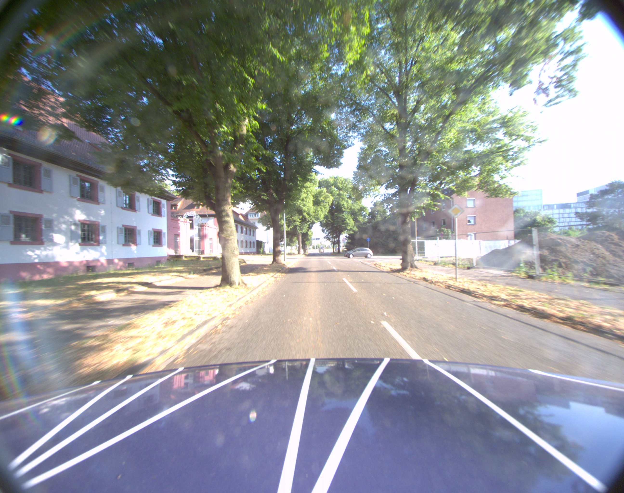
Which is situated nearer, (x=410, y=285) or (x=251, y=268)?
(x=410, y=285)

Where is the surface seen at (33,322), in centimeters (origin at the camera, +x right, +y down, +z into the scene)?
(-614, 162, 481)

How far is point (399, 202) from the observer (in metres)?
11.8

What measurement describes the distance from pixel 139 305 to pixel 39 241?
475 inches

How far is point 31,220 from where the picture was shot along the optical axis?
39.5 ft

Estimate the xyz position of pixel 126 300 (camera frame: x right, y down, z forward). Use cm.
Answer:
(-580, 159, 680)

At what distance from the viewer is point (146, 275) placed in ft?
39.7

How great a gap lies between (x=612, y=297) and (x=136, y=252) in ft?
87.6

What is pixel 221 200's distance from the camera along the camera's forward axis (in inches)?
291

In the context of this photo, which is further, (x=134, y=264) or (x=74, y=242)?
(x=134, y=264)

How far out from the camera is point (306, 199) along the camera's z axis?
36.1 m

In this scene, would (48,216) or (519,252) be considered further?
(519,252)

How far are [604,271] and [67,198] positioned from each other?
31693 millimetres

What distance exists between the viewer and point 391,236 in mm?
39263

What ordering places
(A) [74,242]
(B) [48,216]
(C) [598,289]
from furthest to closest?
1. (A) [74,242]
2. (B) [48,216]
3. (C) [598,289]

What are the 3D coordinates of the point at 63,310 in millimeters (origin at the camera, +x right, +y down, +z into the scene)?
(-6243, 1549, 5479)

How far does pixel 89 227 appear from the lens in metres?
15.3

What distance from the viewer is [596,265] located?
40.6ft

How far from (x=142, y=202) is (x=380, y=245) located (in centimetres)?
3450

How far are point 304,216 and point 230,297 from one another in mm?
34413

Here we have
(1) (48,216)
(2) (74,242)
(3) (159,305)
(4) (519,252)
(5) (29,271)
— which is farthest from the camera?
(4) (519,252)

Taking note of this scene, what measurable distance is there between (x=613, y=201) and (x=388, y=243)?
5913 cm

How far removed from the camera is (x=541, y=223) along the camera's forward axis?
4874 centimetres
